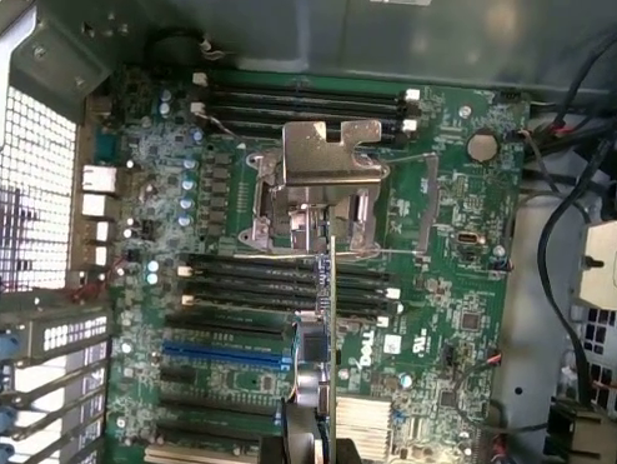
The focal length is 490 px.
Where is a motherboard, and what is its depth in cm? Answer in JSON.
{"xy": [211, 287], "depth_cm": 36.0}
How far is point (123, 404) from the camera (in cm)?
38.0
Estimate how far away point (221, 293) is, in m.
0.361
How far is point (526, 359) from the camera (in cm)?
36.0
